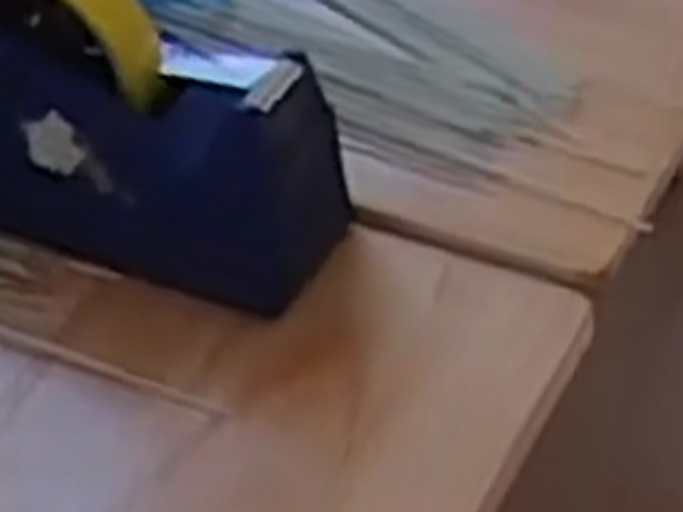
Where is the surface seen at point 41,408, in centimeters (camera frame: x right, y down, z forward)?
(-11.8, 6.0, 67.8)

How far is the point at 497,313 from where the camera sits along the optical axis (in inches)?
27.78

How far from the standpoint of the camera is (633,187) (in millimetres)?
728

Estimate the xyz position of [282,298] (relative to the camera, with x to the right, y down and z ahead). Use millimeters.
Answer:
(-24, 17, 690)

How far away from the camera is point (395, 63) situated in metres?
0.79

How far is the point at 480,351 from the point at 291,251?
0.09 metres

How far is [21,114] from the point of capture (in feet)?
2.27

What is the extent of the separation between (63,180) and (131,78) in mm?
57

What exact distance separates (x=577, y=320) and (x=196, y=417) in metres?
0.16

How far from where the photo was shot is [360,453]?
0.68 metres

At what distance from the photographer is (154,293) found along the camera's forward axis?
2.349ft

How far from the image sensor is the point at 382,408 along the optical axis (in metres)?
0.70

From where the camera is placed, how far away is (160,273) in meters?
0.71

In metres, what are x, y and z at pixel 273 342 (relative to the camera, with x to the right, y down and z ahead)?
(-0.027, 0.035, 0.699)

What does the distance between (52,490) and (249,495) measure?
76mm

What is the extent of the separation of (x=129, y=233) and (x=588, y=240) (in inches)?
7.40

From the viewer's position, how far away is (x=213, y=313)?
70.1cm

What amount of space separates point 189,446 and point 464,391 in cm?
11.3
